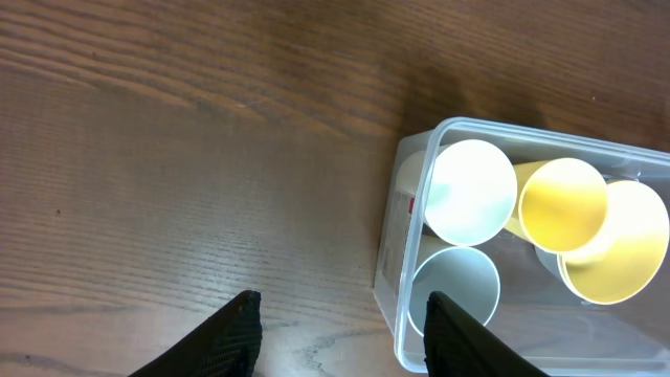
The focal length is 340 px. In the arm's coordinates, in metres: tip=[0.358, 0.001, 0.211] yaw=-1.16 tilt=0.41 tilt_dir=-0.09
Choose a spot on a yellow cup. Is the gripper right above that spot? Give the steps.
Yellow cup: pixel (559, 215)
Going straight down, the gripper lands at: (287, 202)
Error right in the picture ≈ 0.223 m
Error up in the picture ≈ -0.006 m
Picture right, in the arm's axes = (cos(yaw), sin(yaw)) = (cos(-1.16), sin(-1.16)) = (0.399, -0.917)
Picture up, in the arm's axes = (-sin(yaw), cos(yaw)) = (0.917, 0.399)
Move = error right × picture right + error up × picture up = 0.223 × (0.399, -0.917) + (-0.006) × (0.917, 0.399) = (0.083, -0.207) m
Goal = tip + move = (0.358, 0.001) + (0.083, -0.207) = (0.441, -0.206) m
Distance to move = √(0.083² + (-0.207)²) = 0.223 m
Lined up (within 0.02 m)? 0.223 ≥ 0.02, so no
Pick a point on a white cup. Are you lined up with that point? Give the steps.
White cup: pixel (456, 271)
Going straight down, the gripper lands at: (287, 202)
Error right in the picture ≈ 0.143 m
Error up in the picture ≈ -0.058 m
Picture right, in the arm's axes = (cos(yaw), sin(yaw)) = (cos(-1.16), sin(-1.16)) = (0.399, -0.917)
Picture up, in the arm's axes = (-sin(yaw), cos(yaw)) = (0.917, 0.399)
Move = error right × picture right + error up × picture up = 0.143 × (0.399, -0.917) + (-0.058) × (0.917, 0.399) = (0.004, -0.154) m
Goal = tip + move = (0.358, 0.001) + (0.004, -0.154) = (0.362, -0.153) m
Distance to move = √(0.004² + (-0.154)²) = 0.154 m
Lined up (within 0.02 m)? 0.154 ≥ 0.02, so no
